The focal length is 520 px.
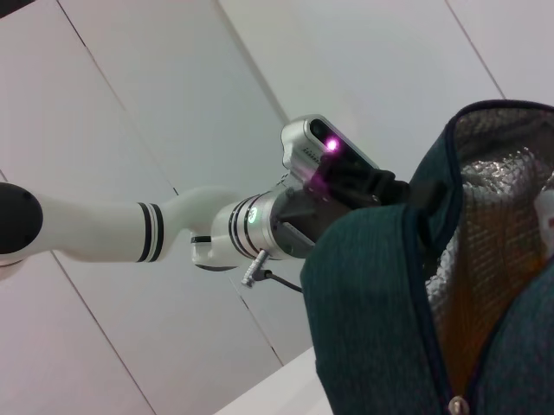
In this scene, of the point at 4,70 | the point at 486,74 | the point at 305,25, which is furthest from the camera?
the point at 4,70

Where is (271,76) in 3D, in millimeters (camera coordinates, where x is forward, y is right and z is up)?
(1419, -31, 361)

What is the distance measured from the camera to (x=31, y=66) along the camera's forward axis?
149.6 cm

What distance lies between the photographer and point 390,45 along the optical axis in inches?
33.87

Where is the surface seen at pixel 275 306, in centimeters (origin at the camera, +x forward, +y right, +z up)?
(154.8, -2.1, -28.7)

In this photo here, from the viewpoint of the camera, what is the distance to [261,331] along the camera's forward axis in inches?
60.81

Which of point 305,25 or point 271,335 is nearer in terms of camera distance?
point 305,25

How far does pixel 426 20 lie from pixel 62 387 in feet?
4.420

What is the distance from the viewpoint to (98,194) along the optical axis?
4.951ft

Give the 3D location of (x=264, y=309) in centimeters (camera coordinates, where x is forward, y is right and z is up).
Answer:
(154.5, -5.4, -29.6)

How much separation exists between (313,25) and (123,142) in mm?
728

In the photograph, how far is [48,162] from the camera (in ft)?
4.910

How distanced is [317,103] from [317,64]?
12.9 cm

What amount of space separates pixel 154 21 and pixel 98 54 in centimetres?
18.8

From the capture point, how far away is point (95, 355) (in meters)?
1.504

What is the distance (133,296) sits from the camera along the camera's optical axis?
151.9 cm

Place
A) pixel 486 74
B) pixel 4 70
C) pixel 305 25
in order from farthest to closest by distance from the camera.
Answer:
1. pixel 4 70
2. pixel 305 25
3. pixel 486 74

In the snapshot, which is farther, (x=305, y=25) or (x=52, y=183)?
(x=52, y=183)

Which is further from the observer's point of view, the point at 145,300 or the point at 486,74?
the point at 145,300

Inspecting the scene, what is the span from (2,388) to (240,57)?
3.781ft

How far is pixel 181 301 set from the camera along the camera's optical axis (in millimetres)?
1529

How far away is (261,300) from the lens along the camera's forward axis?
5.070 ft

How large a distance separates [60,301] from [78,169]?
14.85 inches
